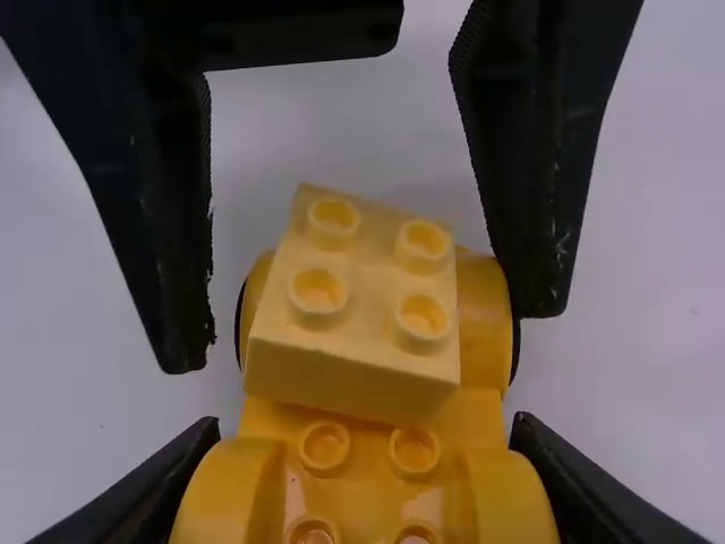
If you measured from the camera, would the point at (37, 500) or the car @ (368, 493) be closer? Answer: car @ (368, 493)
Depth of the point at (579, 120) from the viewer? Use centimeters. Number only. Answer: 7.2
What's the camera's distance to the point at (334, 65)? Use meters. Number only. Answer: 0.235
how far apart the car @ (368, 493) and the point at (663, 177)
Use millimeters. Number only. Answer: 157
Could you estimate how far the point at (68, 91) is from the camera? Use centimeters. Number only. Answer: 6.2
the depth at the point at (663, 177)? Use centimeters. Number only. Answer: 16.1
